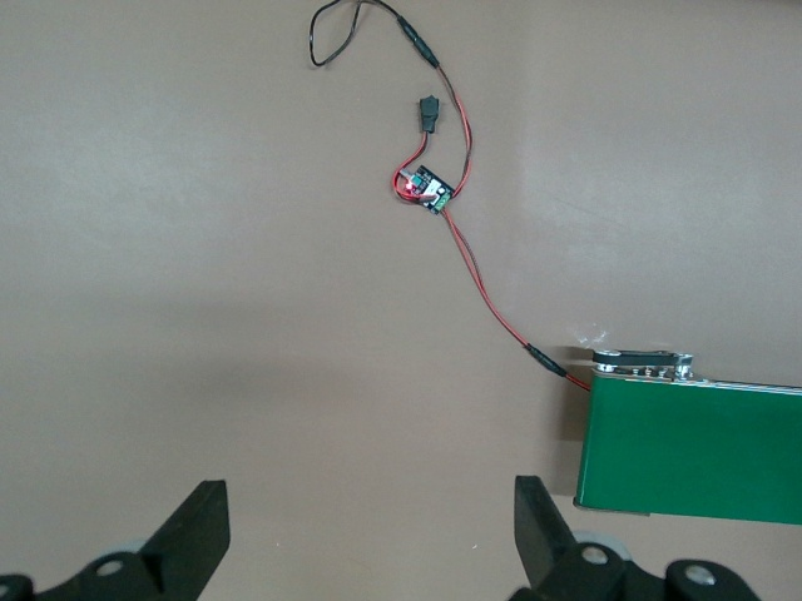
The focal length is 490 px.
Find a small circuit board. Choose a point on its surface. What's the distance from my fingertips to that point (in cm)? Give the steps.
Where the fingertips would meet: at (374, 489), depth ≈ 16.4 cm
Small circuit board: at (435, 193), depth ≈ 55.3 cm
Ahead = object depth - fingertip depth = 55.3 - 16.4 = 38.9 cm
Right of the fingertips ≈ 4.5 cm
Down from the fingertips ≈ -19.0 cm
Straight-line distance = sqrt(ahead^2 + right^2 + down^2) = sqrt(38.9^2 + 4.5^2 + (-19.0)^2) = 43.5 cm
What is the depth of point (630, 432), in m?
0.527
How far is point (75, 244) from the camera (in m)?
0.576
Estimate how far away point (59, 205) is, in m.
0.571
